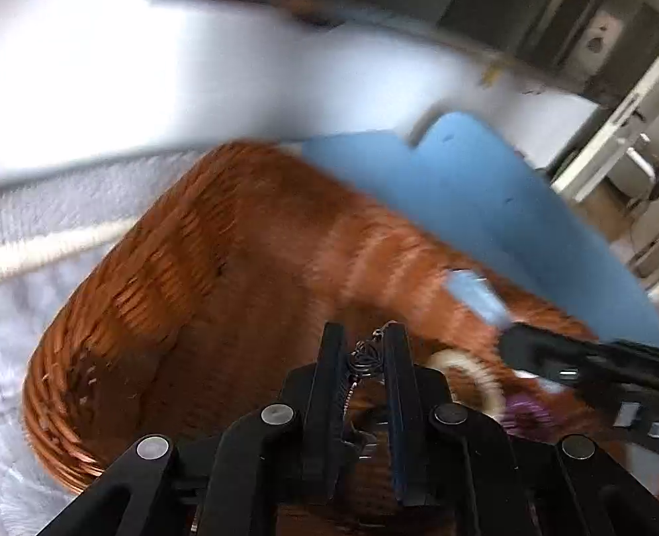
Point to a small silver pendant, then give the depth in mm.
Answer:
[367, 358], 129 mm

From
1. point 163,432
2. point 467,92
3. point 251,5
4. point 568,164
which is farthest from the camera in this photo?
point 568,164

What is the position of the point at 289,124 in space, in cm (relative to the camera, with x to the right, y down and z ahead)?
(-3.5, -12.0, 32.8)

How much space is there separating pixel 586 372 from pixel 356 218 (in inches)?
5.67

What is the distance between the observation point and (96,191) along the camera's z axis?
0.211 m

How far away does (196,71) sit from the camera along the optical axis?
0.225 metres

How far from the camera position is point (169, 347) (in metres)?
0.177

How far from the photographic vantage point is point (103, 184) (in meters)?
0.215

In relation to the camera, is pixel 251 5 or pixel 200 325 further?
pixel 200 325

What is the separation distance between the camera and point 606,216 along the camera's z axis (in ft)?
11.049

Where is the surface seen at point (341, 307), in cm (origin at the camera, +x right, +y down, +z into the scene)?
(0.7, 2.3, 24.3)

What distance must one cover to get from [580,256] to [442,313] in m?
0.211

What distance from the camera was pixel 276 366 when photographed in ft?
0.661

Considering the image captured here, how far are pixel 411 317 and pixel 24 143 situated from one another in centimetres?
25.7

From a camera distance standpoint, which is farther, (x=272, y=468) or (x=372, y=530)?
(x=372, y=530)

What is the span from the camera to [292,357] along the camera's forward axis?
20.9 cm

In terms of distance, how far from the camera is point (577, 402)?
0.231 metres

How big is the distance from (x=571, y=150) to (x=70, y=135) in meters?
1.742
